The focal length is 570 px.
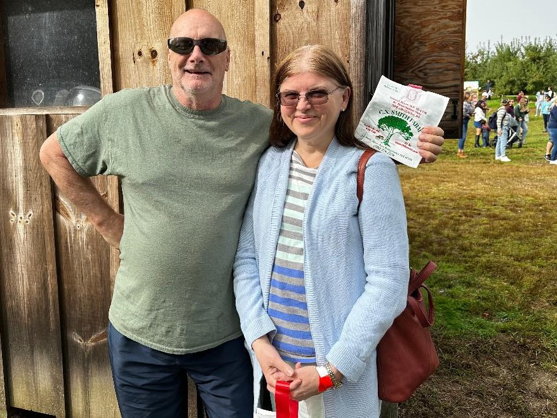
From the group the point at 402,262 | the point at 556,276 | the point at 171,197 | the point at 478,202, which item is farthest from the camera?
the point at 478,202

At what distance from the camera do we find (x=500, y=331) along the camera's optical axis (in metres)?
4.93

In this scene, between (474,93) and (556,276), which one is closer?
(556,276)

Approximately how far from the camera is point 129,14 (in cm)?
262

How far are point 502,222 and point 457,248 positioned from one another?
1831 mm

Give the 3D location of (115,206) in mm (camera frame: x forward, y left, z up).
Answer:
(2724, 793, 14)

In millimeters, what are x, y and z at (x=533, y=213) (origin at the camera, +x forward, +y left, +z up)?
(9277, -4086, -66)

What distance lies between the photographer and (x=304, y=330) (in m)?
1.73

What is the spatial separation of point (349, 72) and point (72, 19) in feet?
4.71

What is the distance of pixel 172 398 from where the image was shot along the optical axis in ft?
6.97

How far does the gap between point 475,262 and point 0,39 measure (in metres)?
5.60

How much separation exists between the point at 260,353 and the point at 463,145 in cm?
1700

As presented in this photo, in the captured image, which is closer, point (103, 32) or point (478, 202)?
point (103, 32)

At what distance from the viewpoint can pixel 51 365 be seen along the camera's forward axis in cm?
305

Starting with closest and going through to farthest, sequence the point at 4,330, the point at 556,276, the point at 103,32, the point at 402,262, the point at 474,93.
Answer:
the point at 402,262, the point at 103,32, the point at 4,330, the point at 556,276, the point at 474,93

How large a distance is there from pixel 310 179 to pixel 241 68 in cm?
96

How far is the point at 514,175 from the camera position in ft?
44.4

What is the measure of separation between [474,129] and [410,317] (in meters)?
22.1

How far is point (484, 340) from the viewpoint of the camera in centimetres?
475

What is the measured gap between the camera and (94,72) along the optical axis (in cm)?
278

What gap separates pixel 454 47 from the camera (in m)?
2.73

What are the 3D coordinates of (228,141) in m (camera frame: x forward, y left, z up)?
(1.96, 0.17, 0.23)

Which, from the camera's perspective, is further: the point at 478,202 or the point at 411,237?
the point at 478,202
